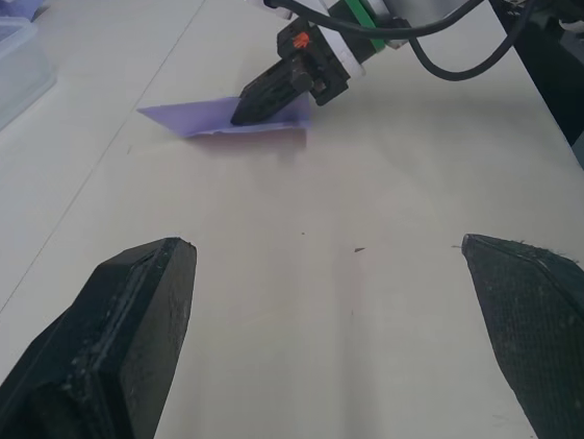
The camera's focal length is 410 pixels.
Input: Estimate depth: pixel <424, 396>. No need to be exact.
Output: 21 centimetres
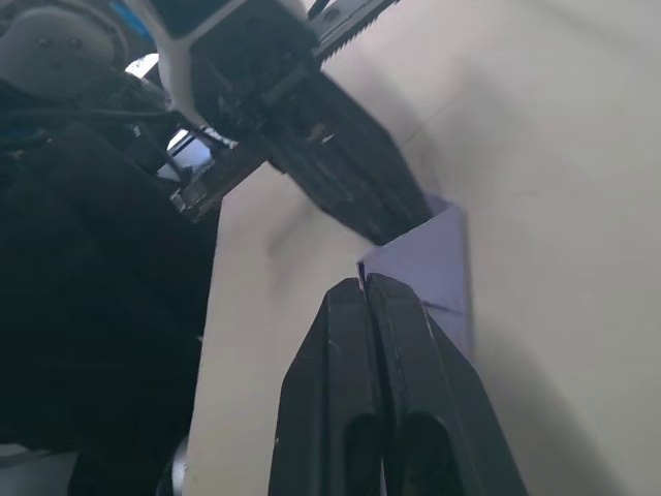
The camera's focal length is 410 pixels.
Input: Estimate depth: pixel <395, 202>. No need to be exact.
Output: 12 centimetres
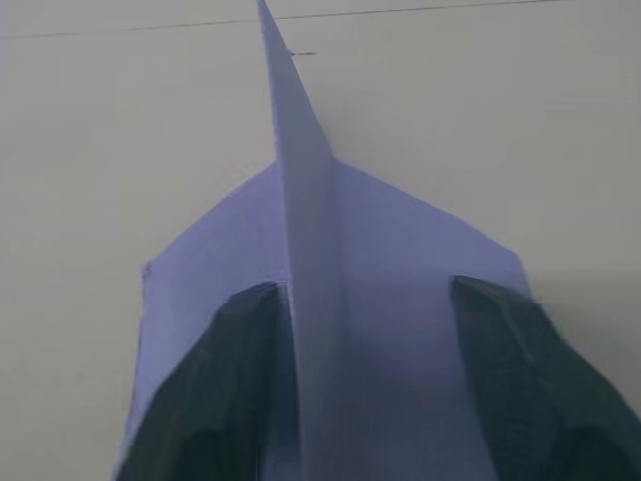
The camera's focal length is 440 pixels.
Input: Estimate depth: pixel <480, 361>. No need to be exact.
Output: 8 centimetres
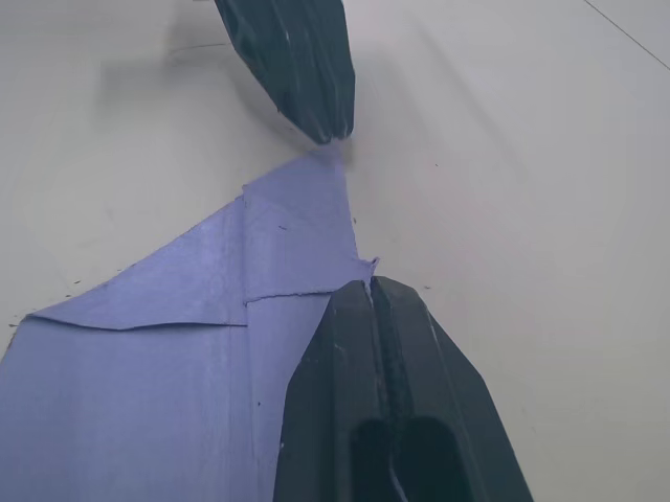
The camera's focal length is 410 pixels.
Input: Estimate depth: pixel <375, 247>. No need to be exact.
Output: 12 centimetres
